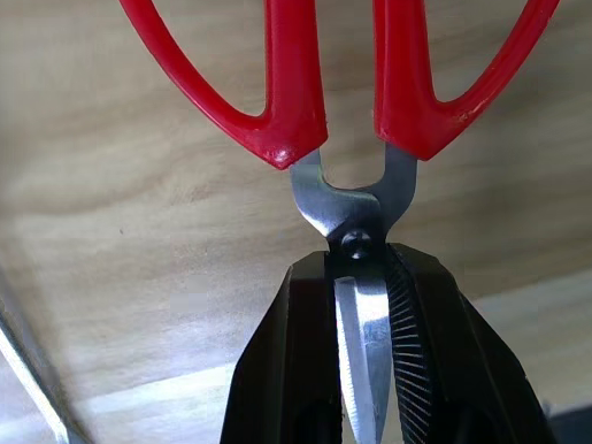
Which is at a greater distance from the camera, point [210, 27] or point [392, 303]? Point [210, 27]
Work out how far the screwdriver @ [18, 359] is from the camera's viewpoint. (Unit: millimeters) 165 mm
Tell me how far into the scene point [251, 221] sits, measured from the camera. (Unit: millimeters) 156 mm
What's the camera's distance to point [35, 183]? (Unit: millimeters) 152 mm
Give the depth of point [569, 219] relative to the camera. (Unit: millimeters) 157 mm
How far is point [195, 237] from me, looking through this camera? (Unit: millimeters) 157 mm
